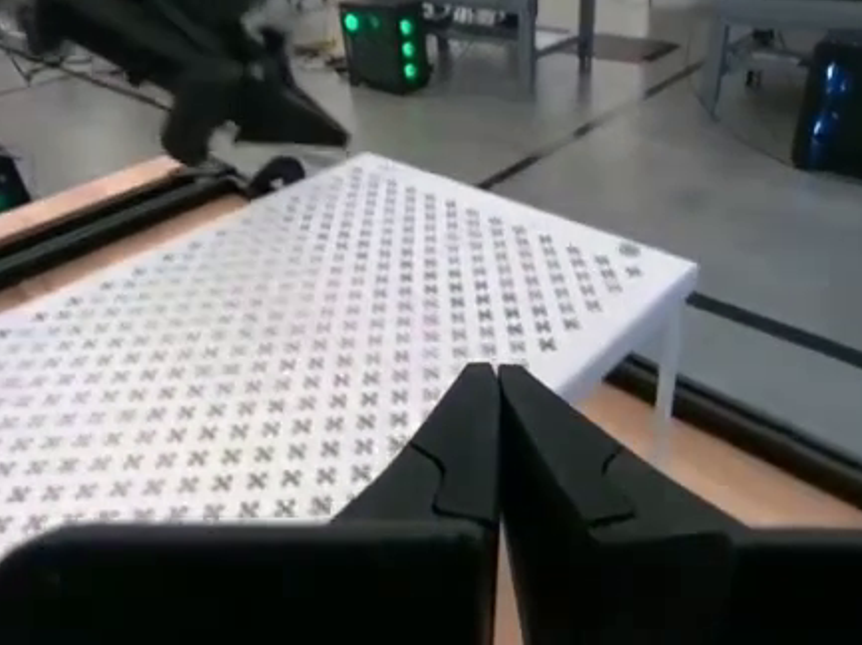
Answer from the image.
(1) How much further along its pointing direction must the tool tip go to reach the level of the white perforated stand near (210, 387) in centimetres? Round it. Digits only.
Solution: 12
(2) If I wanted my jaws lined up with the white perforated stand, how far would I slide sideways in centimetres? Round it.
Solution: 10 to the left
